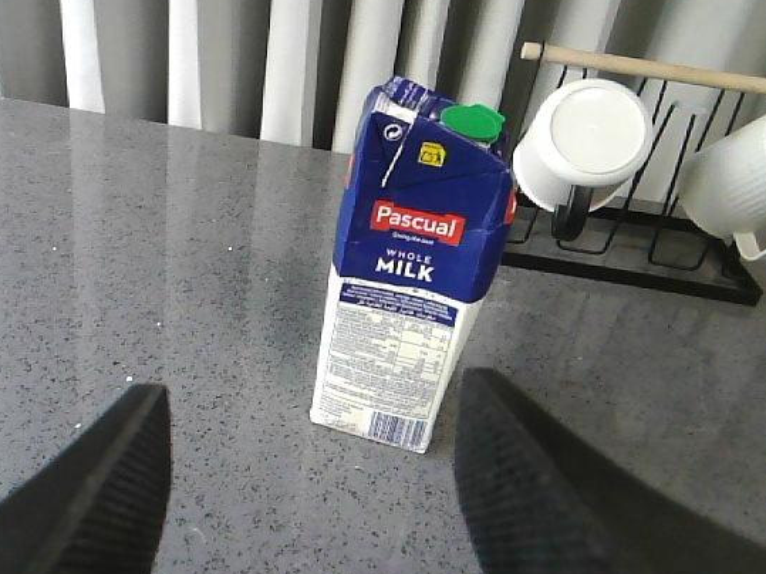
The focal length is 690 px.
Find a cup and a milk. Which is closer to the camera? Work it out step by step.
Cup: at (586, 141), depth ≈ 53.5 cm
Milk: at (428, 203), depth ≈ 34.7 cm
Compare the depths: 34.7 < 53.5
Answer: milk
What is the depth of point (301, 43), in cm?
74.6
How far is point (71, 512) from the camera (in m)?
0.076
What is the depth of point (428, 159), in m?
0.335
